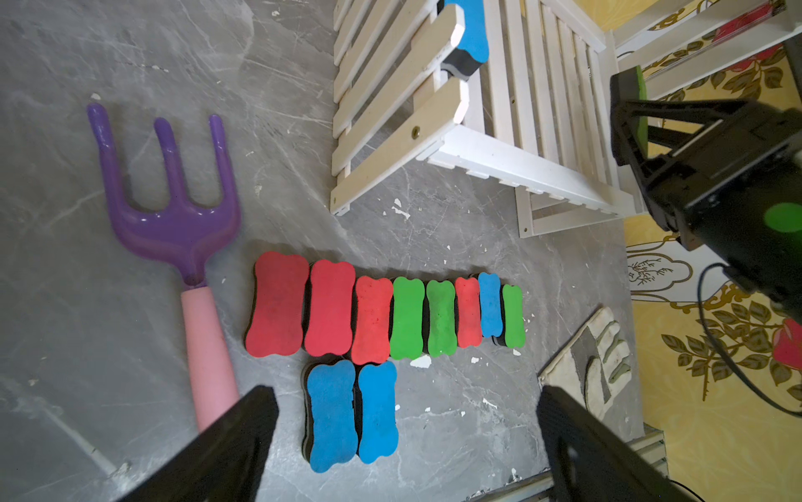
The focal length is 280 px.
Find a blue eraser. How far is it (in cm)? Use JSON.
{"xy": [377, 377], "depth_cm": 24.3}
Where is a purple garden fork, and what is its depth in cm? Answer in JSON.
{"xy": [182, 234], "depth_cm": 19.2}
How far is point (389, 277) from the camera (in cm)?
28.6
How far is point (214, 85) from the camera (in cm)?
22.6
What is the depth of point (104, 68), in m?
0.191
